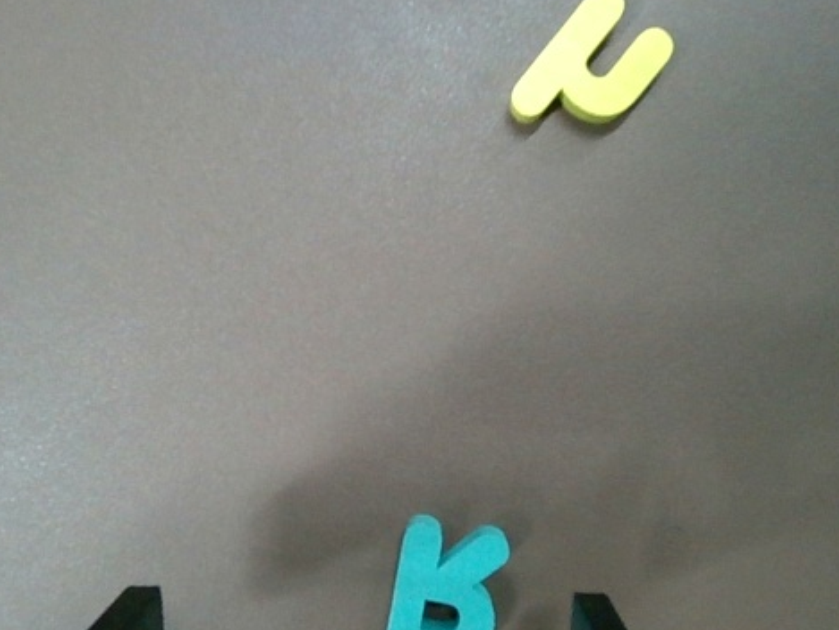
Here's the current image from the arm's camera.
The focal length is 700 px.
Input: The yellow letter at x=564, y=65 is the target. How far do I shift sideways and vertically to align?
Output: Right by 4.5 centimetres, up by 13.0 centimetres.
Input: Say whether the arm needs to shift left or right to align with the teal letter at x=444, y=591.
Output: Right.
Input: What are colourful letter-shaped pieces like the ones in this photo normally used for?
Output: They are normally used to help children learn letters and spelling.
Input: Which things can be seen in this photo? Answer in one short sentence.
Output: A yellow letter-shaped piece, a teal letter-shaped piece and two dark gripper tips are seen over a grey-brown surface.
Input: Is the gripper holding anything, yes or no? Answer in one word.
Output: No
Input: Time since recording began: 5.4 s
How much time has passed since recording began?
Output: 5.4 seconds
